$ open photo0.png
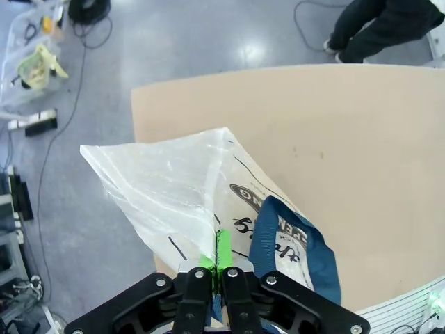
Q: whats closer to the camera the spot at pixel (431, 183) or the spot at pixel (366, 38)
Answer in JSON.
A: {"answer": "spot at pixel (431, 183)"}
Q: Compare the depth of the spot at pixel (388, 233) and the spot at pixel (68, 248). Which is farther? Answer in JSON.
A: {"answer": "spot at pixel (68, 248)"}
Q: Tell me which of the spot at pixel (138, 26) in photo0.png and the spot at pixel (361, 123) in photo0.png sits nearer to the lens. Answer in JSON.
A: {"answer": "spot at pixel (361, 123) in photo0.png"}
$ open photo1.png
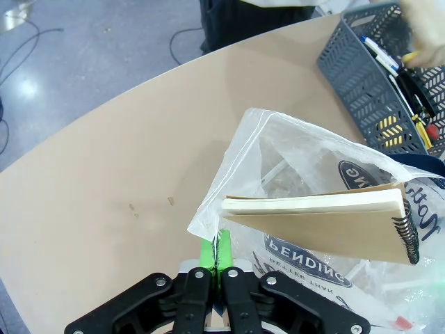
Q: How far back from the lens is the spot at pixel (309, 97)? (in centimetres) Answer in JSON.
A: {"answer_cm": 40.4}
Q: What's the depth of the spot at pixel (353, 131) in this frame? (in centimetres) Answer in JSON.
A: {"answer_cm": 40.2}
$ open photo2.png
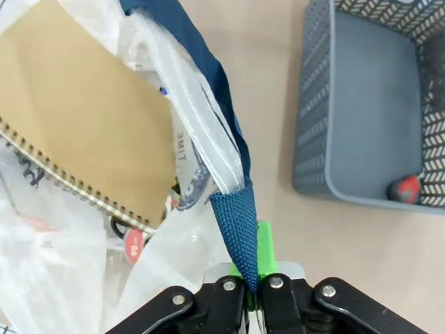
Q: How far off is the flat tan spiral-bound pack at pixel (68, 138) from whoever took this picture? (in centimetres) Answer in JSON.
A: {"answer_cm": 23.1}
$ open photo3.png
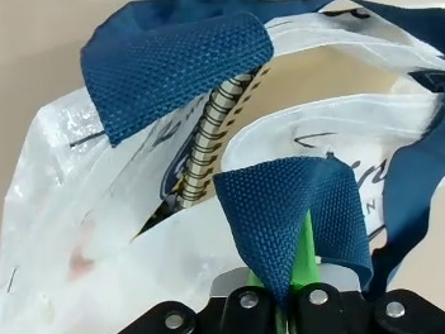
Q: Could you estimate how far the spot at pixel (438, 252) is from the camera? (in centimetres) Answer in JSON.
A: {"answer_cm": 46.0}
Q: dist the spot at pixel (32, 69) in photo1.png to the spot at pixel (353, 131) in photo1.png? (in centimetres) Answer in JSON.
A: {"answer_cm": 192.7}
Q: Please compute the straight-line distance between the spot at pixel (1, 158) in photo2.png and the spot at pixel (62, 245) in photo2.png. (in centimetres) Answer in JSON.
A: {"answer_cm": 13.7}
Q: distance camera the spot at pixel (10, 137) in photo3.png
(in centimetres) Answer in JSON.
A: {"answer_cm": 29.9}
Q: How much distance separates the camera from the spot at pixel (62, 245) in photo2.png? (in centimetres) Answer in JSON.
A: {"answer_cm": 32.1}
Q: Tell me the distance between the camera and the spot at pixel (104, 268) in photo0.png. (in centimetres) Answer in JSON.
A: {"answer_cm": 153.2}
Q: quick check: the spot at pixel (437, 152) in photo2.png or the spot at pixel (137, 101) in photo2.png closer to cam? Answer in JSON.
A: {"answer": "spot at pixel (137, 101) in photo2.png"}
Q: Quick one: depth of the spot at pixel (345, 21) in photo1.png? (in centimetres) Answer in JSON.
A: {"answer_cm": 26.6}
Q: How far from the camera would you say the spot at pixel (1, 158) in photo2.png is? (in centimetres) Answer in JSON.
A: {"answer_cm": 32.3}
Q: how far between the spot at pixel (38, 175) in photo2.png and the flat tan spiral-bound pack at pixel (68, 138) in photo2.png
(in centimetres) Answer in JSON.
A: {"answer_cm": 14.3}
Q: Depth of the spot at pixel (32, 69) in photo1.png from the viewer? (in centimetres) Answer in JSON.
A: {"answer_cm": 133.9}
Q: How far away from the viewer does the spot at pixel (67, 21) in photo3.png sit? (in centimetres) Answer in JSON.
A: {"answer_cm": 30.6}
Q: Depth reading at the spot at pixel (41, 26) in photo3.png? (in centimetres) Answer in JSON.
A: {"answer_cm": 29.9}
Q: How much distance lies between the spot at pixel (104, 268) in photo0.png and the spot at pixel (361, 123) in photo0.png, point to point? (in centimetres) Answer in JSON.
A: {"answer_cm": 169.9}
